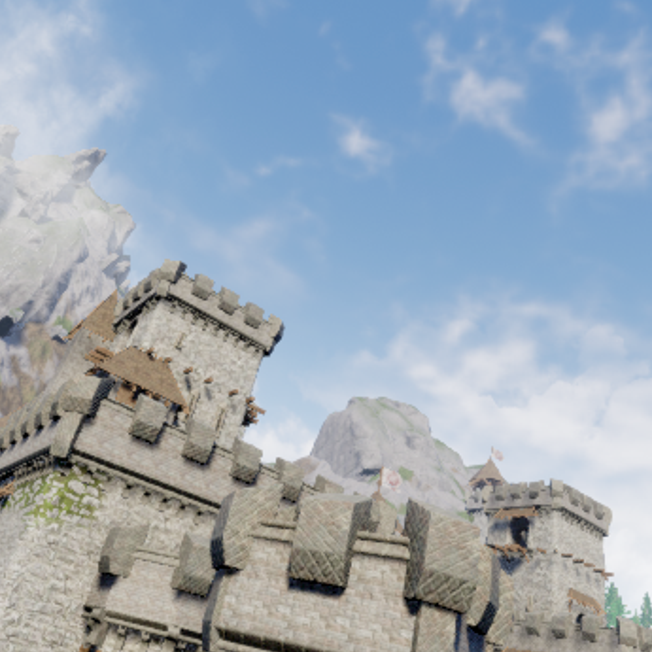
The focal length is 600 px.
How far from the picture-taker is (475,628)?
15.2 m

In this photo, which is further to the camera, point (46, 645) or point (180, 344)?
point (180, 344)

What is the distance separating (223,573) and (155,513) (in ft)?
54.4

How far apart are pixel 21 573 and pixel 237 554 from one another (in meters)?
16.2

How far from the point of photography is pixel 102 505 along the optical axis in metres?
29.2

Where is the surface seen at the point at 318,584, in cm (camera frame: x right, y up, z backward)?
(-16, -605, -1453)

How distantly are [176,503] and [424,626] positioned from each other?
2082 cm

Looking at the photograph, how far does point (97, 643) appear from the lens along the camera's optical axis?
25586mm

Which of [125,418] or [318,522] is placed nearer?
[318,522]

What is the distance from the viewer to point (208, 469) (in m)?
32.6

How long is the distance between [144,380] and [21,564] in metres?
17.2

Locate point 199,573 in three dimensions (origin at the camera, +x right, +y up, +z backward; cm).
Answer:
(-526, -1035, -2605)

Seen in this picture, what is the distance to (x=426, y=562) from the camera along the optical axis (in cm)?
1336

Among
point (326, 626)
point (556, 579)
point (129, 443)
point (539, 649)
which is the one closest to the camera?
point (326, 626)

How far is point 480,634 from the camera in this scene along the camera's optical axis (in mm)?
15910

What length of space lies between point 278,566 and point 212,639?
7.19ft

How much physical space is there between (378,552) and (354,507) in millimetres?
1140

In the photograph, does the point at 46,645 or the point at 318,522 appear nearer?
the point at 318,522

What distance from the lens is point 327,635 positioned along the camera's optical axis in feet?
45.4

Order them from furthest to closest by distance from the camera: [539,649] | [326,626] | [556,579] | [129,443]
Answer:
[556,579] → [539,649] → [129,443] → [326,626]

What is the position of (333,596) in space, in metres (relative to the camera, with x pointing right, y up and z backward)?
(0.19, -6.19, -14.26)

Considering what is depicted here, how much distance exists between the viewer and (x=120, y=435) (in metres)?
30.2

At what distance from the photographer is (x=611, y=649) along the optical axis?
54036mm
